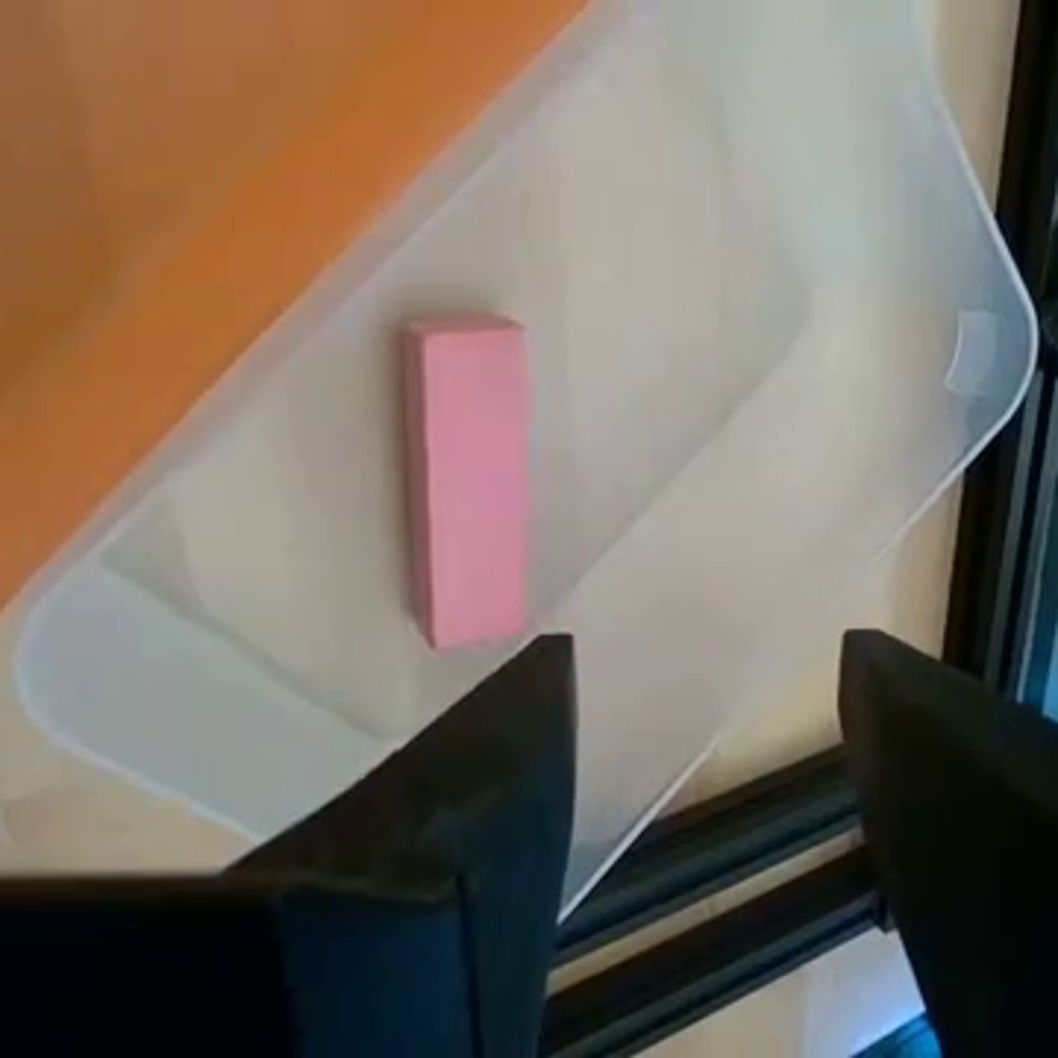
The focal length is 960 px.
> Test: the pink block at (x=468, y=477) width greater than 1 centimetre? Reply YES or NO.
YES
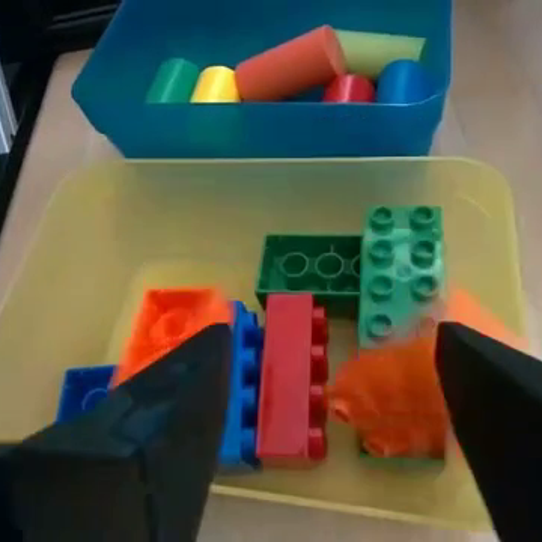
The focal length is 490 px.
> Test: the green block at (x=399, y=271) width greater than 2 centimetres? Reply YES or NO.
YES
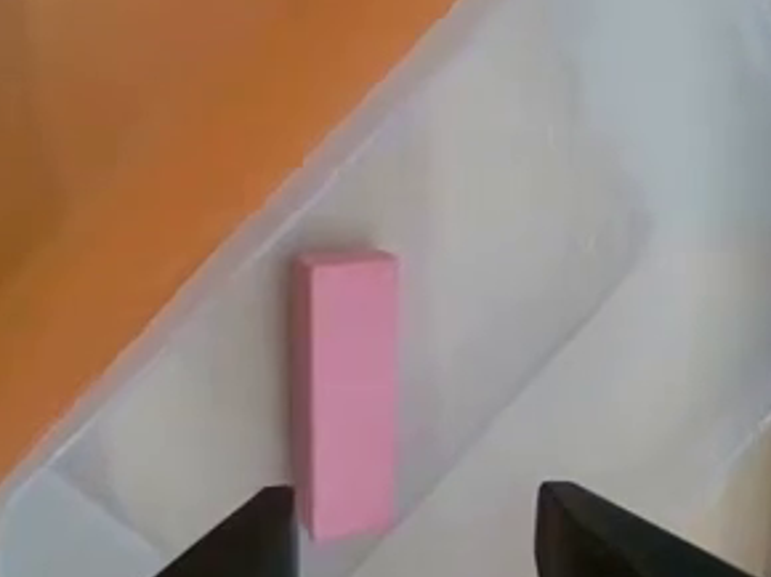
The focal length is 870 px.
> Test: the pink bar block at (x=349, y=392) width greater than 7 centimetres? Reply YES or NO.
NO
